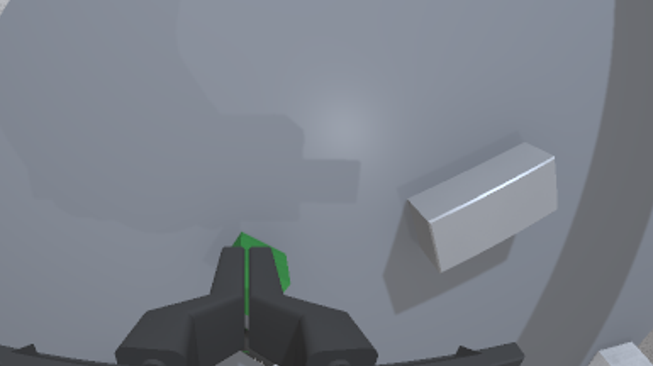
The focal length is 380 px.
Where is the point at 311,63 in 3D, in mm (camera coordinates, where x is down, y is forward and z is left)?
(-42, 129, 4)

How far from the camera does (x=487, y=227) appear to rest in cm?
14.1

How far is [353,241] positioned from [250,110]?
6.9cm

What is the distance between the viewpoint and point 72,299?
14.3cm

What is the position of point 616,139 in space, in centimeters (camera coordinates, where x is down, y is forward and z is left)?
(-2.4, 17.1, -16.7)

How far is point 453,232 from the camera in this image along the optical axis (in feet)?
0.455

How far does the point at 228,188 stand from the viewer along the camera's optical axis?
139 millimetres

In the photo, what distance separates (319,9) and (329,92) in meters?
0.030

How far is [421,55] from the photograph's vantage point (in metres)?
0.135

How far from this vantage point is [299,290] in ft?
0.531

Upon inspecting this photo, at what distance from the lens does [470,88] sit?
14.4cm

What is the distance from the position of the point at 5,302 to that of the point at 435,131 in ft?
0.737

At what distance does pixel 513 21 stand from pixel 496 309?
149mm

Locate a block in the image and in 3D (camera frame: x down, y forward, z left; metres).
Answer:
(484, 205), at (0.008, 0.137, -0.061)

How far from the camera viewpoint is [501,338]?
205mm
